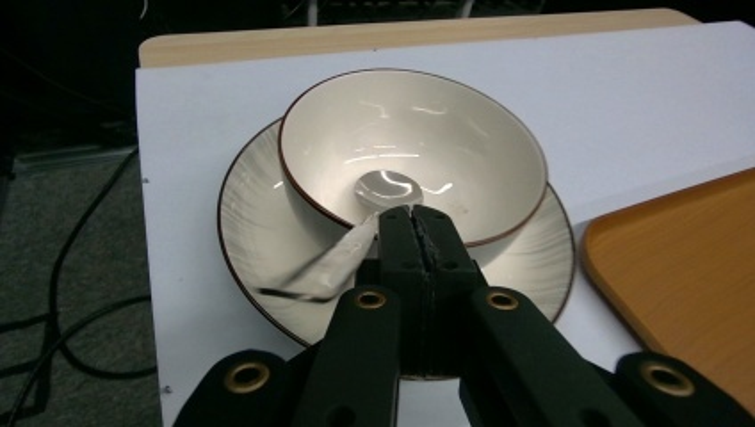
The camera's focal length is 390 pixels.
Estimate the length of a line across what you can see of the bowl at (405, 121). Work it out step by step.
Actual size ≈ 11.2 cm
Opposite edges: (282, 131), (545, 176)
Apparent size = √((545 − 282)² + (176 − 131)²) = 267 px
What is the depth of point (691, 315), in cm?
21.5
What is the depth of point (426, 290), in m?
0.081
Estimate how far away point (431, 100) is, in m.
0.206
